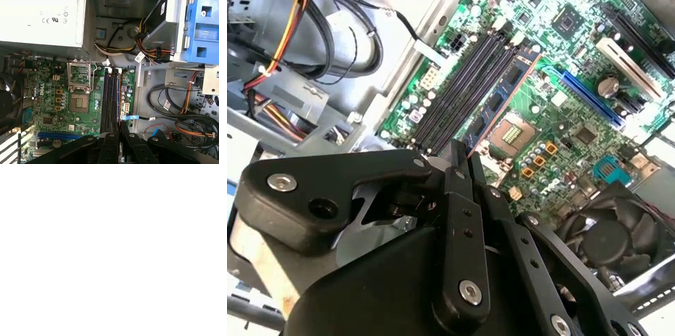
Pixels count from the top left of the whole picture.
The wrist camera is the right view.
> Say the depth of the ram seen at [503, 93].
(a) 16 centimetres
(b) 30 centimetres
a
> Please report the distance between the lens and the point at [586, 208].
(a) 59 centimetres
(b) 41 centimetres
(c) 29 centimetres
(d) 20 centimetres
c
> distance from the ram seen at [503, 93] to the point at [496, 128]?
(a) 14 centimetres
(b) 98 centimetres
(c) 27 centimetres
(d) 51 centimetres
a
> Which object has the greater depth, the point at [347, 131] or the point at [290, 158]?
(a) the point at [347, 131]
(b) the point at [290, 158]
a
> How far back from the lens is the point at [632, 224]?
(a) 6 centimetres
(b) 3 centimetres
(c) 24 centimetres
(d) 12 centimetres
c
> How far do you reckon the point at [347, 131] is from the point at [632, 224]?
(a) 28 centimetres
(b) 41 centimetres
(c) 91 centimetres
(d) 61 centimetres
a
